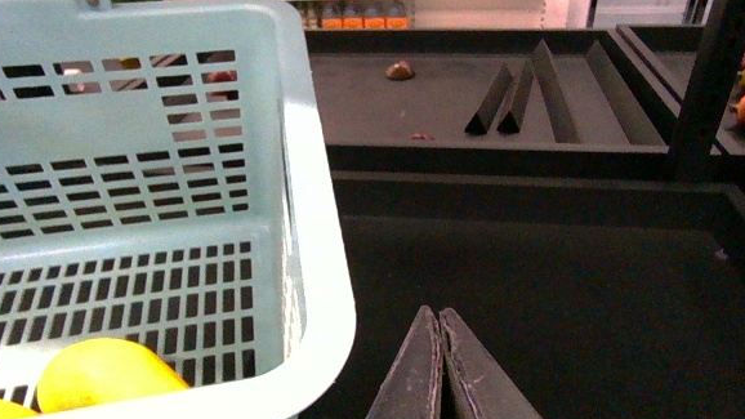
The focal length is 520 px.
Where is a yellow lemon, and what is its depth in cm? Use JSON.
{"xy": [98, 371], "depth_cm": 30.0}
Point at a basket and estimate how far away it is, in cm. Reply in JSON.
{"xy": [160, 212], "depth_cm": 42.4}
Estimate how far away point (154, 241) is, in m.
0.433
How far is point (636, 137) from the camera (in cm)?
97.6
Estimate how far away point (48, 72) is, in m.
0.331
